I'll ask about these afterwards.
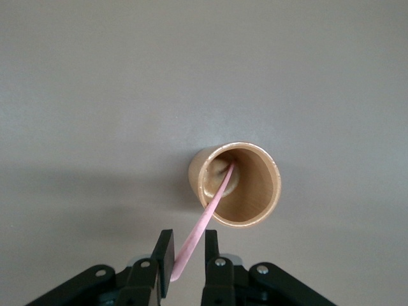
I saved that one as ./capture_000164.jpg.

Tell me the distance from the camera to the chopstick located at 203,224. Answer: Maybe 17.7cm.
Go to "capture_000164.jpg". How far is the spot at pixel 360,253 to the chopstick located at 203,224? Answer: Around 33.5cm.
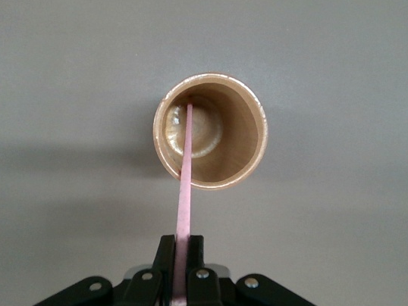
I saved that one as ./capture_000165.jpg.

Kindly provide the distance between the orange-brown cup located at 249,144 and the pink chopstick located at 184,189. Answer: That's roughly 6.8cm.
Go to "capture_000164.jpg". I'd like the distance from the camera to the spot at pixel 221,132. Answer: Depth: 35.5cm.
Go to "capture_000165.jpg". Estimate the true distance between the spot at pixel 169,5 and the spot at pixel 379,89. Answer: Just about 26.2cm.
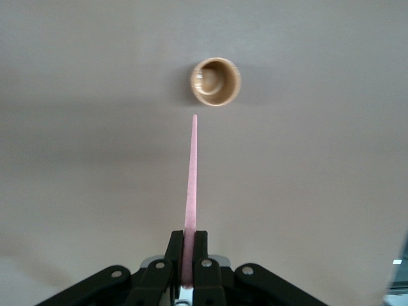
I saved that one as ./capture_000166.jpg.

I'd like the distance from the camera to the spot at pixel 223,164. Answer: The camera is 60.2cm from the spot at pixel 223,164.
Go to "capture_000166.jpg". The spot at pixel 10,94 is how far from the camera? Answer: It's roughly 51.1cm from the lens.
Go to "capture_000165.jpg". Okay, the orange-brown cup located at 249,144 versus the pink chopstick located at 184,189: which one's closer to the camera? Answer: the pink chopstick
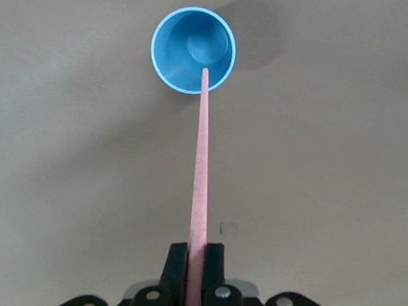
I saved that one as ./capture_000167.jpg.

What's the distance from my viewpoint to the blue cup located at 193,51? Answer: 43.7cm from the camera.
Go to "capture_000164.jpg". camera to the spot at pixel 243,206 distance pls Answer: 27.8cm or so.
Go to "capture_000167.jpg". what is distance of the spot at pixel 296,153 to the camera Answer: That's 46.9cm.
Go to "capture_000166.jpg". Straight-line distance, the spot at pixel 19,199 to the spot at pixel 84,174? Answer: Somewhere around 17.3cm.
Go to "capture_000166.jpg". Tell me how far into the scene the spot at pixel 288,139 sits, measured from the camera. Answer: Around 59.4cm.
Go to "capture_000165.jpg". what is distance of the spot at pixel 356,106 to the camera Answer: Depth: 34.5cm.
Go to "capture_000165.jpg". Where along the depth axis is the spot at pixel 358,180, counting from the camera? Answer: It's 35.6cm away.
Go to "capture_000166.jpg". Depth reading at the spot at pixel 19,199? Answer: That's 59.2cm.
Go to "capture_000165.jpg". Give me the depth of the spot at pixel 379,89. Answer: About 34.6cm from the camera.
